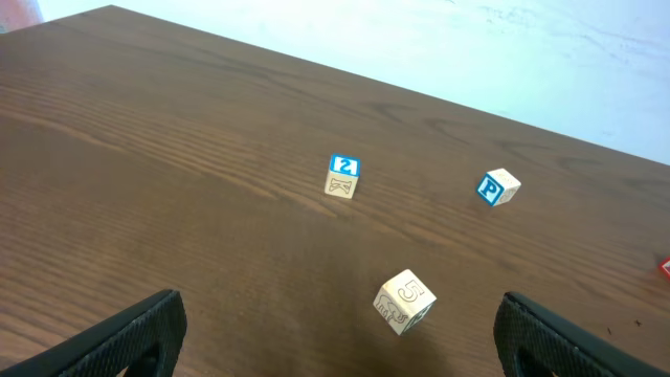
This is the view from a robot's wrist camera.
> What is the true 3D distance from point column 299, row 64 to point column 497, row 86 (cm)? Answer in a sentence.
Point column 299, row 64 and point column 497, row 86 sit about 34.0 cm from each other.
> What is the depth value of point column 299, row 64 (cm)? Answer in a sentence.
Relative to the camera, point column 299, row 64 sits at a depth of 57.6 cm.
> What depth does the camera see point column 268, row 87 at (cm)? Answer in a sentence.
The distance between the lens and point column 268, row 87 is 49.1 cm.
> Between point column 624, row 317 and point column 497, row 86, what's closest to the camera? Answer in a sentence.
Out of point column 624, row 317 and point column 497, row 86, closest to the camera is point column 624, row 317.
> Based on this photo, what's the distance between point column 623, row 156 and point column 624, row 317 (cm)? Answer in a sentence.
Point column 623, row 156 and point column 624, row 317 are 37.6 cm apart.
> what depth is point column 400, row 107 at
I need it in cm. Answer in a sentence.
Looking through the camera, point column 400, row 107 is about 52.8 cm away.
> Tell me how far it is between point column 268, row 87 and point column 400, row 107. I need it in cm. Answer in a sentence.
From point column 268, row 87 to point column 400, row 107 it is 20.2 cm.
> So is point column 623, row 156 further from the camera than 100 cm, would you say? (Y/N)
N.
